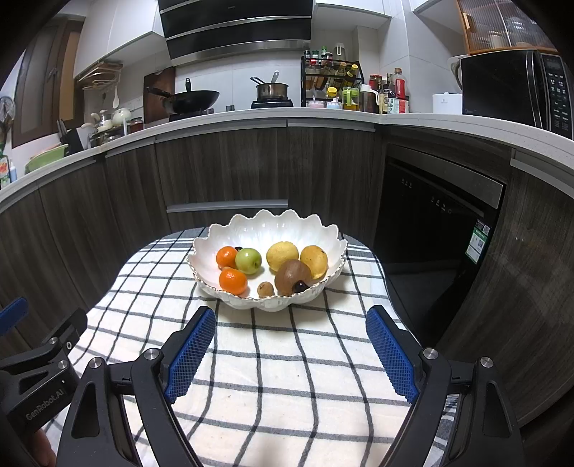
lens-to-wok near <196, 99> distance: 85 centimeters
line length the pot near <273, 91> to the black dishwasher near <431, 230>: 94 centimeters
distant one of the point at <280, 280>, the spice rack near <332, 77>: The spice rack near <332, 77>
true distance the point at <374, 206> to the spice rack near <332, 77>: 78 centimeters
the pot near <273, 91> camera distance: 89 centimeters
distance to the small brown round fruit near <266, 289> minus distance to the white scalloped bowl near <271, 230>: -15 centimeters
